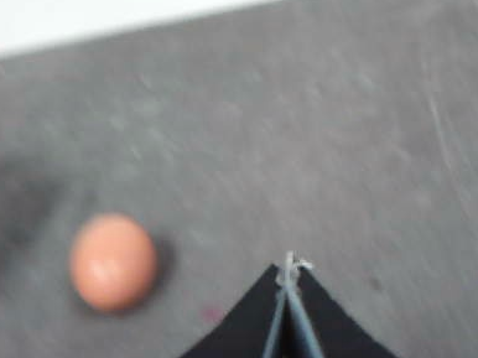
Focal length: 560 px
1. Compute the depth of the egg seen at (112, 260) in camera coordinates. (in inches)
11.6 in
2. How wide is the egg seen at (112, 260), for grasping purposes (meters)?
0.051 m
